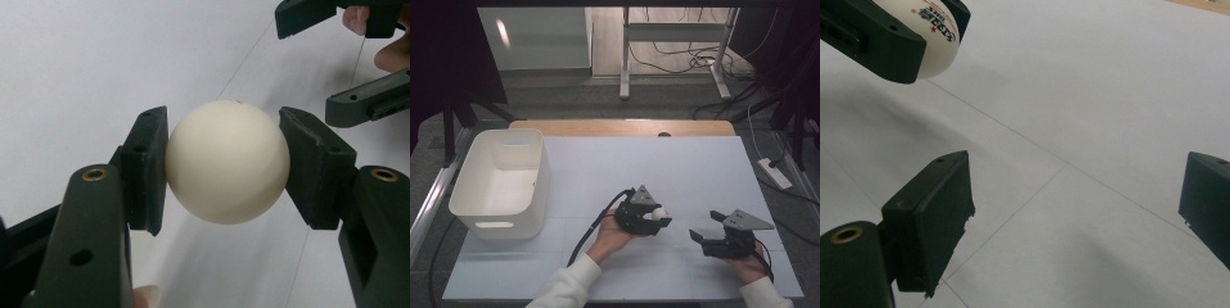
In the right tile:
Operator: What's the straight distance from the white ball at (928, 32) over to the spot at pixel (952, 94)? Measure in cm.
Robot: ~11.0 cm
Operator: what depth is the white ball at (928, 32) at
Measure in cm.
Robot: ~12.3 cm
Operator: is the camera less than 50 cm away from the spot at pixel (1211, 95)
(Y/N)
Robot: Y
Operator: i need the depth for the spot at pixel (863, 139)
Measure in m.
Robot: ~0.202 m
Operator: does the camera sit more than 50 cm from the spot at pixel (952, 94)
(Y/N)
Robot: N
